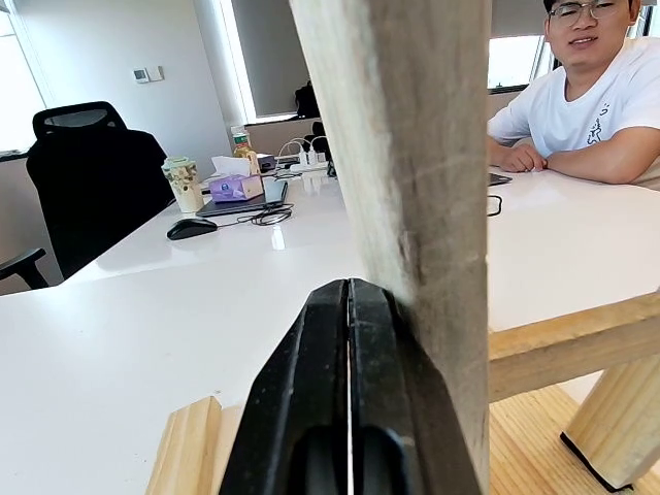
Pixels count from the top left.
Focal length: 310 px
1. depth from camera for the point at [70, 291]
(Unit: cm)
It's 50 cm away.
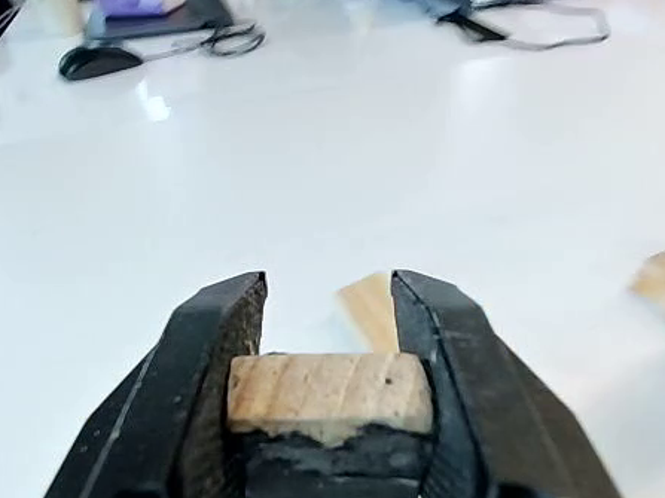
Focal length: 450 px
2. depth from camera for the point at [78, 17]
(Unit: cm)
It's 72 cm away.
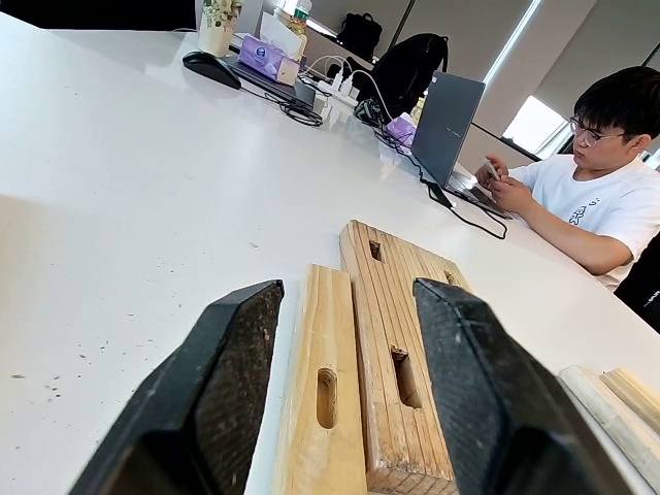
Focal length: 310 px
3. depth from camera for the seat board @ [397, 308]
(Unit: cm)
It's 22 cm away.
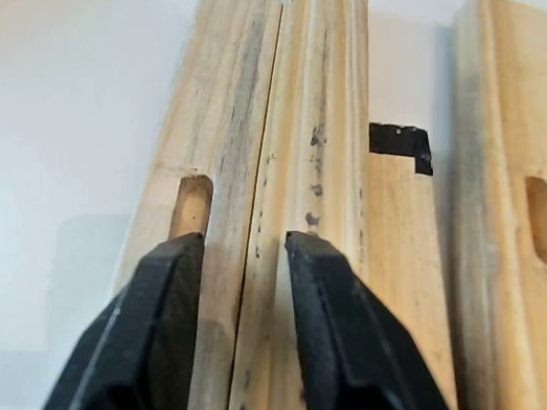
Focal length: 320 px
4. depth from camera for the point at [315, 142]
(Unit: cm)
It's 12 cm away.
